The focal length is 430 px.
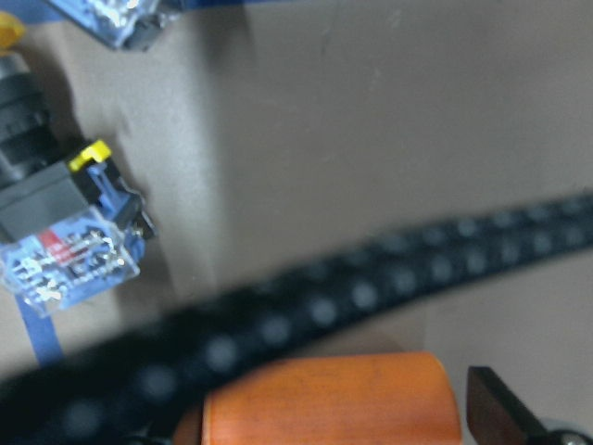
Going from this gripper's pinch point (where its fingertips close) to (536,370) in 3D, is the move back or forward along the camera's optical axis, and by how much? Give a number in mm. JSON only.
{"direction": "forward", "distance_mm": 19}

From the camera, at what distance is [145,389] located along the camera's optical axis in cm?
14.3

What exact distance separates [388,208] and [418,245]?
0.74 inches

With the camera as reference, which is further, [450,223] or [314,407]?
[450,223]

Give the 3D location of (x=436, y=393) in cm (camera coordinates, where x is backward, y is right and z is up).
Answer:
(-13.7, 4.4, -5.4)

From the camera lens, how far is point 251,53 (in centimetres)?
13.3

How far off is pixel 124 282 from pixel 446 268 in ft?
0.387

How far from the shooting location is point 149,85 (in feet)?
0.439

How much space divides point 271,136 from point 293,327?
73mm

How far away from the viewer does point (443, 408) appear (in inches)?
5.31

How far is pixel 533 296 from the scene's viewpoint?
0.551ft

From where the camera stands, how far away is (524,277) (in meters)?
0.165

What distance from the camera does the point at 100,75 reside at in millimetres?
132

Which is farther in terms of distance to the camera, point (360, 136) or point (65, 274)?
point (360, 136)

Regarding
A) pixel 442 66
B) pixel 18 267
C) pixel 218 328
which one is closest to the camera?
pixel 18 267

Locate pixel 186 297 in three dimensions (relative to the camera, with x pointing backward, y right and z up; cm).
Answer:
(-15.8, -4.1, -2.7)

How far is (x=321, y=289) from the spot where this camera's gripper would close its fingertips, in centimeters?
3.3

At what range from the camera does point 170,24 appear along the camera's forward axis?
129 millimetres

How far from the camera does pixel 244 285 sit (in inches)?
6.21

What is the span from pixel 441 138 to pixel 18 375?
6.95 inches

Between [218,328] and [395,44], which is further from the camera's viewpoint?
[218,328]

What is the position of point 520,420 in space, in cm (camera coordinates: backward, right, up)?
(-11.0, 5.7, -5.0)

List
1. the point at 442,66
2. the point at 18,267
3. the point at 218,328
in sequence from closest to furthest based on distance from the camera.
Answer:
the point at 18,267 < the point at 442,66 < the point at 218,328

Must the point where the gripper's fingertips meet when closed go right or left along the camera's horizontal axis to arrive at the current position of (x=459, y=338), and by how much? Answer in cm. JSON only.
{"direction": "right", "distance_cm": 5.2}

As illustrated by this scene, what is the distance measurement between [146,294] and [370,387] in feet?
0.277

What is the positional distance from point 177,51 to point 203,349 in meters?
0.100

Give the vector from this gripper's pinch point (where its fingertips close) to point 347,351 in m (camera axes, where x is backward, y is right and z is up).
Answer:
(-0.010, 0.007, 0.007)
